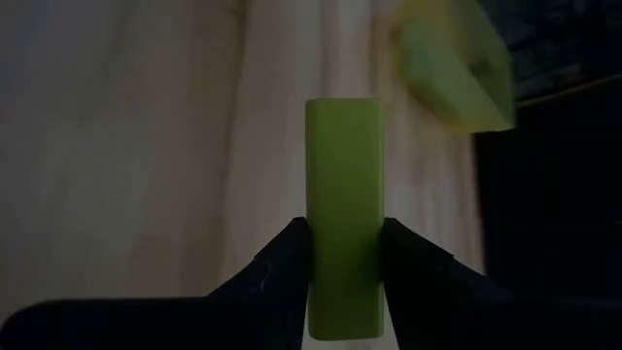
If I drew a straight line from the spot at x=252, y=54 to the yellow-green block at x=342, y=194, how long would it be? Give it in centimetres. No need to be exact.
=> 16 cm
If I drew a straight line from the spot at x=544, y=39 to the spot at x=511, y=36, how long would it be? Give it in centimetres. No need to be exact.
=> 32 cm
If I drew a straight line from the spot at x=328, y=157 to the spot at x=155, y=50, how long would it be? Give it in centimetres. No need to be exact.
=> 14 cm
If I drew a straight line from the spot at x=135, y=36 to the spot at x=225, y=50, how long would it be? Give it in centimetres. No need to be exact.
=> 5 cm
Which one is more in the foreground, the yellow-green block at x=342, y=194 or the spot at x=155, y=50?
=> the yellow-green block at x=342, y=194
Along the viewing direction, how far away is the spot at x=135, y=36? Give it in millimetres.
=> 168 mm
